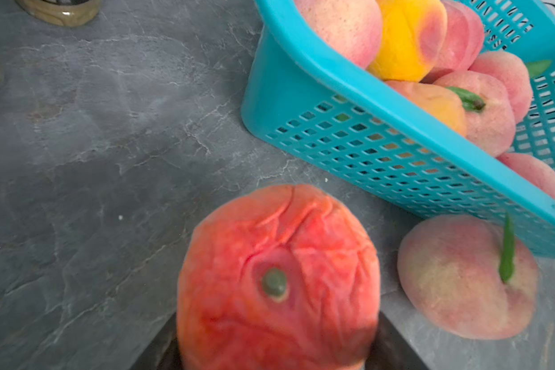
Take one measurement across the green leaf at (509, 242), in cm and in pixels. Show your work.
Actual span ≈ 3.4 cm
Opposite edges: (505, 282), (512, 221)
Span in the image = √((512 − 505)² + (282 − 221)²) = 61 px
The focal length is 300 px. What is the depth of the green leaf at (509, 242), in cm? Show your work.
Depth = focal length × actual span ÷ span in the image = 300 × 3.4 ÷ 61 = 16.7 cm
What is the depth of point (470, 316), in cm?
17.1
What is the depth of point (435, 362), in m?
0.22
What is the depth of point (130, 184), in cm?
15.5
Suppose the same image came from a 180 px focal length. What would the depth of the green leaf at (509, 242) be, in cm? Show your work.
Depth = focal length × actual span ÷ span in the image = 180 × 3.4 ÷ 61 = 10.0 cm
